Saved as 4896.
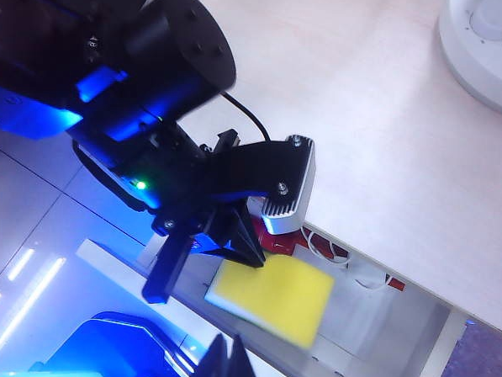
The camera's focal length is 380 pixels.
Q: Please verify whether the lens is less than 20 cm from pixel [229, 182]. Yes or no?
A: No
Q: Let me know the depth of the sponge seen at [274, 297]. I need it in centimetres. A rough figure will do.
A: About 34 cm
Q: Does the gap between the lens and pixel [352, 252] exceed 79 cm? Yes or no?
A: No
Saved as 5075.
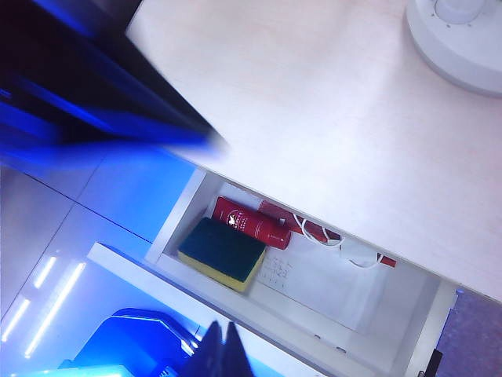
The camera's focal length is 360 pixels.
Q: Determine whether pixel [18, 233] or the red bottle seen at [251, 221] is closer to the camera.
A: The red bottle seen at [251, 221]
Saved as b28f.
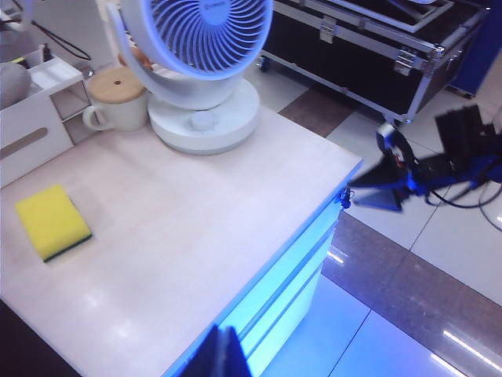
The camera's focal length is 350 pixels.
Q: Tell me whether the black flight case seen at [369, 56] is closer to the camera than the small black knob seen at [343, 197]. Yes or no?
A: No
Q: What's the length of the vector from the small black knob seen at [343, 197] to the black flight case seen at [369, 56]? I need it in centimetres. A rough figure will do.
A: About 126 cm
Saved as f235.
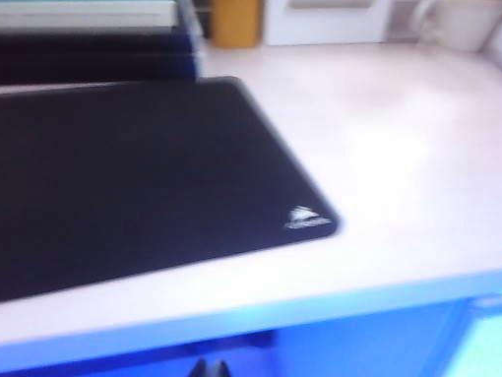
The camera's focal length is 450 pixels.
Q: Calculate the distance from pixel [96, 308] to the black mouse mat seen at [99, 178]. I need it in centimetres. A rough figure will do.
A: About 12 cm
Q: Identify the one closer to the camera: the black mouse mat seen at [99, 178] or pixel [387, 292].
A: Pixel [387, 292]
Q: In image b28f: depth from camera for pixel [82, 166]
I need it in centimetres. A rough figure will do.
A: About 61 cm
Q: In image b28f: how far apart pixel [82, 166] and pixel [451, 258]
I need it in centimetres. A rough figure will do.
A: About 137 cm
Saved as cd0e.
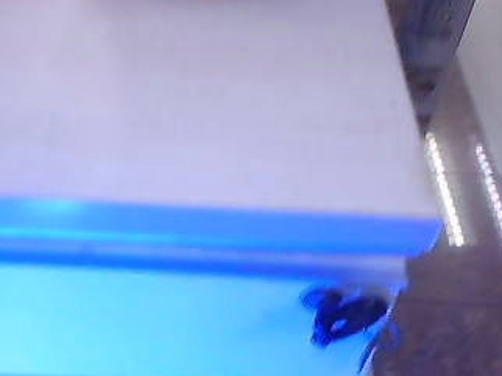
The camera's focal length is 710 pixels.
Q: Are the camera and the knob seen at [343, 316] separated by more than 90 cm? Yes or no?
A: No
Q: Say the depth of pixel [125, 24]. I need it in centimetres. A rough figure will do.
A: About 43 cm
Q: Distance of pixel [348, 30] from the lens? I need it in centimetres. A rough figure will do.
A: About 44 cm
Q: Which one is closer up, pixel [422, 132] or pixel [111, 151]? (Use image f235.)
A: Pixel [111, 151]
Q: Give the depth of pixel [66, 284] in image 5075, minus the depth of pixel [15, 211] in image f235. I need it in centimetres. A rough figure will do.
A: 86 cm
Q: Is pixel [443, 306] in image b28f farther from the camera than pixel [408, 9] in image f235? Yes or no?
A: Yes
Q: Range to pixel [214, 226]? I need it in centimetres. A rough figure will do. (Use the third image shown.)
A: About 54 cm
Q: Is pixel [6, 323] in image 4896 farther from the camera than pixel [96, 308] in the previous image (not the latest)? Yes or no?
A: Yes
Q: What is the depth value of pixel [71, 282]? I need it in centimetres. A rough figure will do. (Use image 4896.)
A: About 116 cm
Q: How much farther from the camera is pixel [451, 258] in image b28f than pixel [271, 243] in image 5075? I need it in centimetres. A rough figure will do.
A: 91 cm
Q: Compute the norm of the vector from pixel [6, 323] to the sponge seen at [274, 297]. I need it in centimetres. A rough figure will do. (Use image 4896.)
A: About 114 cm
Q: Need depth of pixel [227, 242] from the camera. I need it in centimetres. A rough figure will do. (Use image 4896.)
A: About 29 cm
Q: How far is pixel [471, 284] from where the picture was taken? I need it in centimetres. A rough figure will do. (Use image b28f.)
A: About 134 cm
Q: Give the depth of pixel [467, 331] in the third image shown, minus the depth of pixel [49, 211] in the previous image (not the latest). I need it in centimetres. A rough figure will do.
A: 92 cm
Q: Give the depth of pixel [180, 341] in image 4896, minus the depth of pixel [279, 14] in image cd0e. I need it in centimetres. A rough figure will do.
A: 58 cm
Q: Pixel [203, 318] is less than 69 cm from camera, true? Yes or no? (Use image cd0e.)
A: Yes
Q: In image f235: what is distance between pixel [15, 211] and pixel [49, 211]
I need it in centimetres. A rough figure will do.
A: About 2 cm
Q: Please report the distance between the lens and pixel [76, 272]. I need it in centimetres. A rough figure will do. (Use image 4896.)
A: About 116 cm
